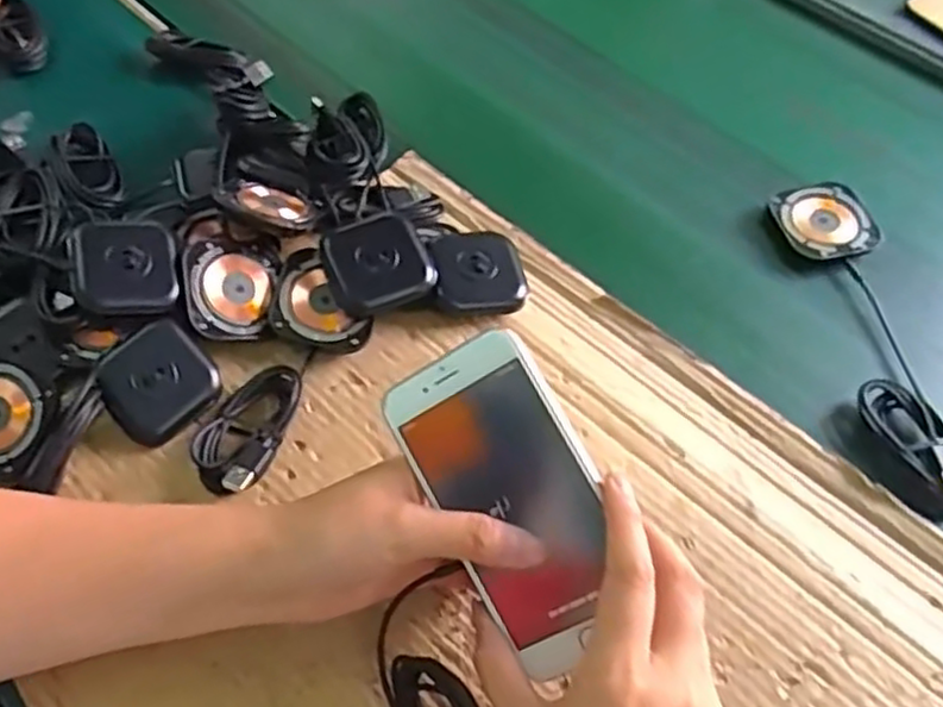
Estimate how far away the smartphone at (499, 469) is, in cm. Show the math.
Edge pixels: (419, 371), (577, 663)
True span across the view ≈ 13.5 cm
Span in the image = √((577 − 419)² + (663 − 371)²) = 332 px
Focal length ≈ 800 px
Distance from the camera = focal length × true span ÷ span in the image = 800 × 13.5 ÷ 332 = 32.5 cm
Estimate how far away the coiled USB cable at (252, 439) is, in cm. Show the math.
Edge pixels: (299, 373), (202, 483)
True span across the view ≈ 7.9 cm
Span in the image = √((299 − 202)² + (483 − 373)²) = 147 px
Distance from the camera = focal length × true span ÷ span in the image = 800 × 7.9 ÷ 147 = 43.0 cm
